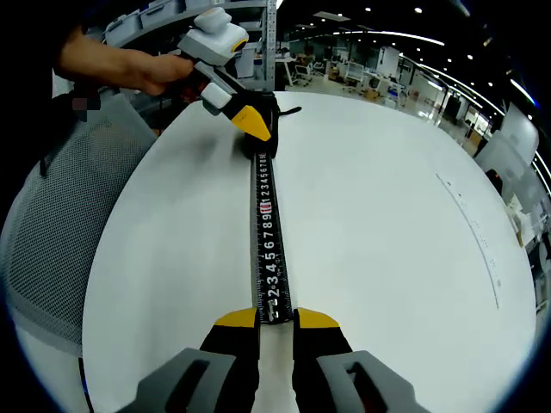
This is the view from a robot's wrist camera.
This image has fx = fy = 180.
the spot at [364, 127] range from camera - 35 cm
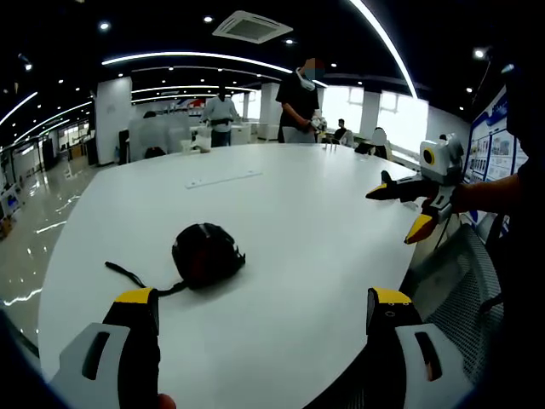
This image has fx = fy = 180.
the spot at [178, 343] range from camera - 15 cm
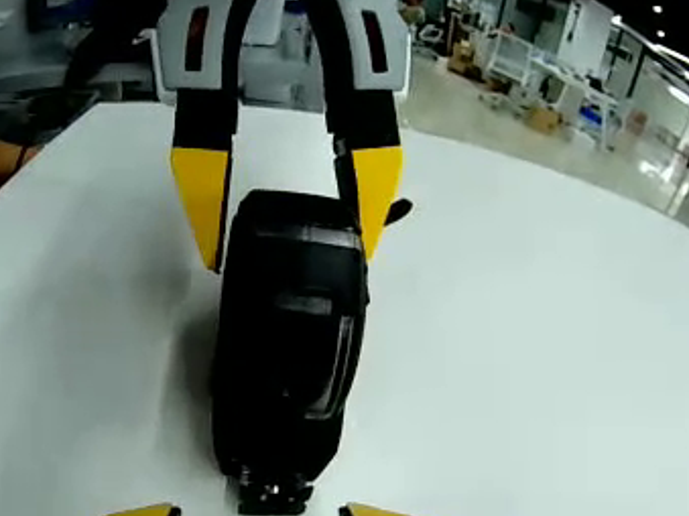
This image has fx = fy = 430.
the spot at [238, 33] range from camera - 15 cm
